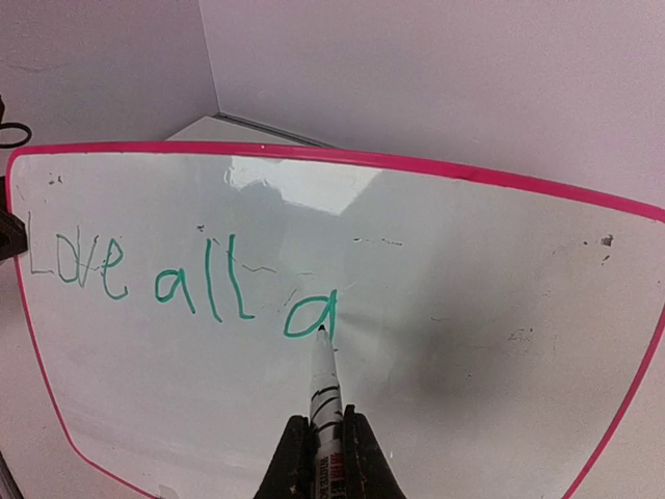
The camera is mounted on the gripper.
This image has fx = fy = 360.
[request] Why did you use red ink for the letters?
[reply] The letters are green, not red.
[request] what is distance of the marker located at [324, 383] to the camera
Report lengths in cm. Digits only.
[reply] 11
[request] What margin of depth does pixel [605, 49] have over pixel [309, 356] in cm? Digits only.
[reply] 13
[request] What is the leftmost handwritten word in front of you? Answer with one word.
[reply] Love
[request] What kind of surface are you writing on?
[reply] You are writing on a whiteboard with a pink edge.
